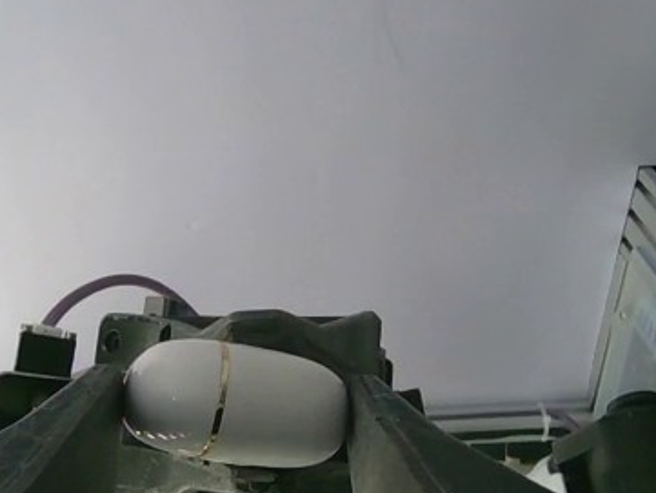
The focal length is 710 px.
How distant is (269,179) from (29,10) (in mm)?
240

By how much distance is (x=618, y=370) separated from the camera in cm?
72.8

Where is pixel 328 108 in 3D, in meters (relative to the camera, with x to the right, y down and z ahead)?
(-0.002, -0.115, 0.612)

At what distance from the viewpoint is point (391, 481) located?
0.332 ft

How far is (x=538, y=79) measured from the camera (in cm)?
61.2

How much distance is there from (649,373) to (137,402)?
0.624 m

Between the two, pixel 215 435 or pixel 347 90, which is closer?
pixel 215 435

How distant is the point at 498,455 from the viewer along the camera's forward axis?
779mm

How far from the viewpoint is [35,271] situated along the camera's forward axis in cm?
67.6

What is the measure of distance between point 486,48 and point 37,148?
0.386 meters

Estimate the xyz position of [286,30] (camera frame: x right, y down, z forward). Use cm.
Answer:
(-3.4, -17.0, 57.3)

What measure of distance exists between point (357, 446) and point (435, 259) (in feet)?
1.900

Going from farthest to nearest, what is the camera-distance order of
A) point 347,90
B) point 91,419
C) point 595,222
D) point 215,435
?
point 595,222 > point 347,90 > point 215,435 > point 91,419

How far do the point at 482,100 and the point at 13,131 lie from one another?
1.311 ft

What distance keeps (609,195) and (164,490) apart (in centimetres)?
57.6

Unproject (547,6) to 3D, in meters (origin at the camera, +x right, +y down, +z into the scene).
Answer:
(0.166, -0.183, 0.579)

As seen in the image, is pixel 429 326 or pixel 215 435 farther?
pixel 429 326

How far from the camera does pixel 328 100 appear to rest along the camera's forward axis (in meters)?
0.608

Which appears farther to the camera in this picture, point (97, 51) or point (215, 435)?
point (97, 51)

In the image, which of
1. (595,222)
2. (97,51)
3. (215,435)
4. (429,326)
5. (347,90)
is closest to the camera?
(215,435)

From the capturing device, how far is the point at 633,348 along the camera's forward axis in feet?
2.254

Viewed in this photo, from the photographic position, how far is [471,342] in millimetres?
763

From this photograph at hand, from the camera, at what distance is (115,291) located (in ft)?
2.280
